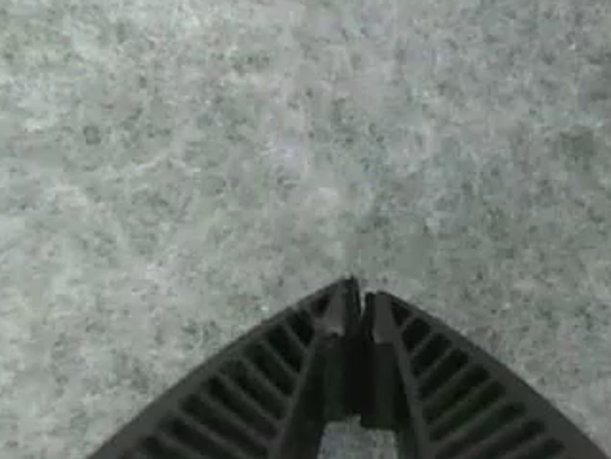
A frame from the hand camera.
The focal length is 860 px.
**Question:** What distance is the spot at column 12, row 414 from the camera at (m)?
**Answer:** 0.135 meters, roughly.

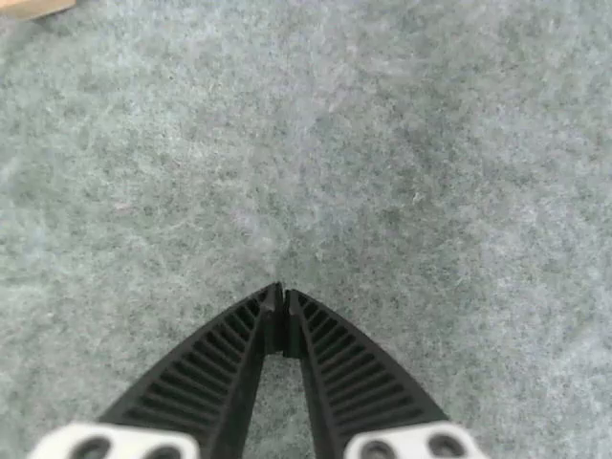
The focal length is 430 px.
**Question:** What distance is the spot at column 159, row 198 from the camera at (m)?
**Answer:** 0.133 meters, roughly.

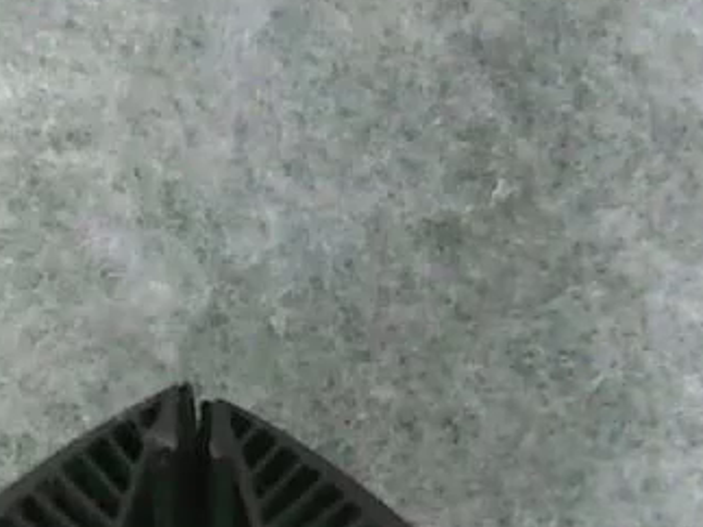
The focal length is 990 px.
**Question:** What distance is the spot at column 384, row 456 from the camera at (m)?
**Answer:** 0.135 meters, roughly.

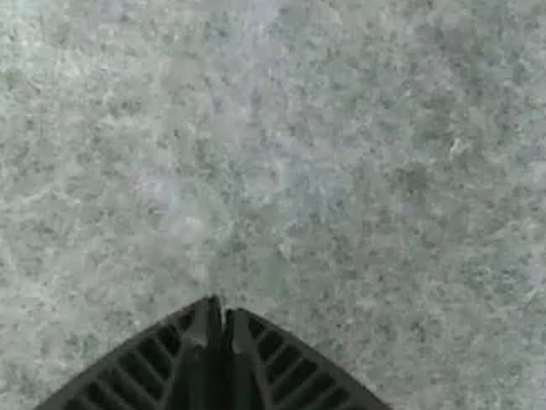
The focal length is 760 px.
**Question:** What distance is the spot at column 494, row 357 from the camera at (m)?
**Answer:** 0.136 meters, roughly.

